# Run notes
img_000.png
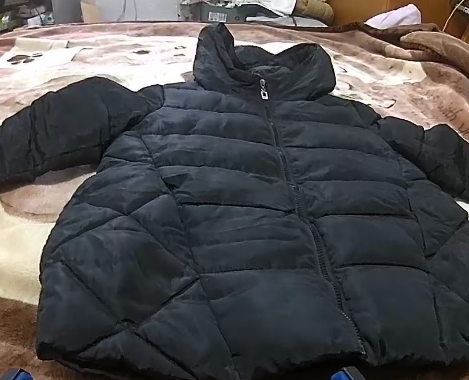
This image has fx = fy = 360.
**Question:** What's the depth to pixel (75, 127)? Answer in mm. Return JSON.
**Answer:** {"result_mm": 456}

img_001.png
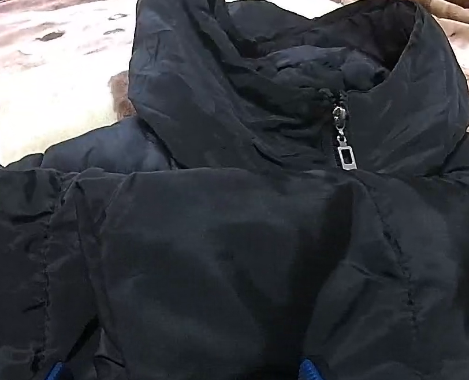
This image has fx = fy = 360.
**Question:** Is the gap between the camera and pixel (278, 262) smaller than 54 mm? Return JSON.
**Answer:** {"result": false}

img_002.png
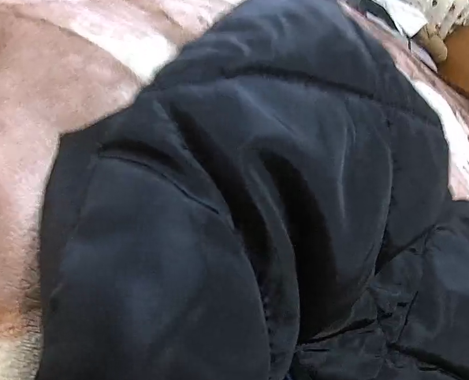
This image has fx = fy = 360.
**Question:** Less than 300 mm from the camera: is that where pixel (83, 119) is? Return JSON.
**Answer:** {"result": true}

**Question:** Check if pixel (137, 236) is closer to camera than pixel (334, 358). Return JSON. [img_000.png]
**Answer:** {"result": false}

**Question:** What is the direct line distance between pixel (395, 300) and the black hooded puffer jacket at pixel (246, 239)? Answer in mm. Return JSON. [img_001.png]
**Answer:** {"result_mm": 57}

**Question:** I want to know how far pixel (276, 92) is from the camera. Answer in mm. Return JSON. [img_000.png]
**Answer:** {"result_mm": 628}

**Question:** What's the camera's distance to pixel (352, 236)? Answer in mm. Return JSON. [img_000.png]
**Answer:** {"result_mm": 344}

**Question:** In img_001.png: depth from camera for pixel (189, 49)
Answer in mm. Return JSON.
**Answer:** {"result_mm": 220}

